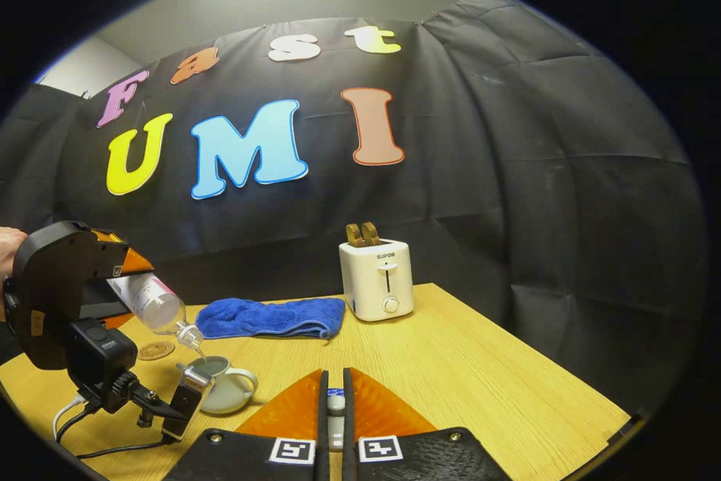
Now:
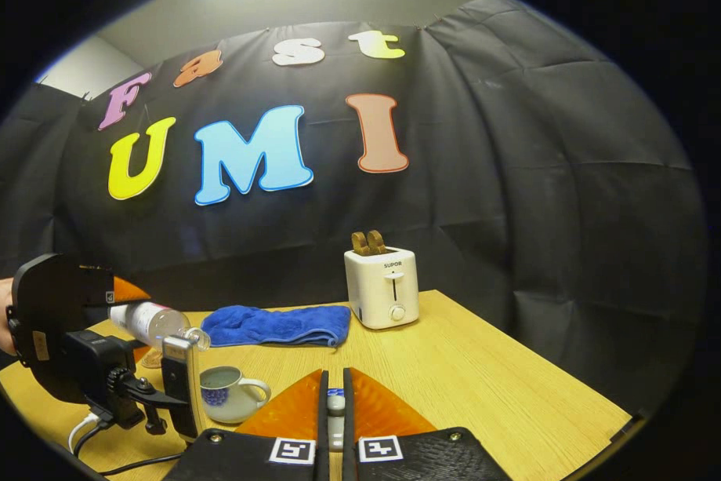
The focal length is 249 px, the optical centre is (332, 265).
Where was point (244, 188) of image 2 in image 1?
[239, 182]
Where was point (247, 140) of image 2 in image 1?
[242, 134]
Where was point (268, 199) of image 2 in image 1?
[263, 192]
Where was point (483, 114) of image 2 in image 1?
[480, 107]
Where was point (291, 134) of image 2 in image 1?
[286, 128]
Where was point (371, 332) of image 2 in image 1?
[364, 324]
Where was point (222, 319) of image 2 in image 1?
[217, 312]
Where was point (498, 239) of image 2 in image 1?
[495, 232]
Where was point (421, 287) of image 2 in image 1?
[415, 280]
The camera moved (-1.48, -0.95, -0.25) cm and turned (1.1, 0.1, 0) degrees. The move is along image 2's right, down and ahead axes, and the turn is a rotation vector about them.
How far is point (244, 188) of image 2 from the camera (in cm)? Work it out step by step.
Same point in image 1: (239, 182)
Lens distortion: too large to triangulate
Depth ≈ 64.9 cm
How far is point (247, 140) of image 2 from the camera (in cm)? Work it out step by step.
Same point in image 1: (242, 134)
Lens distortion: too large to triangulate
Depth ≈ 63.0 cm
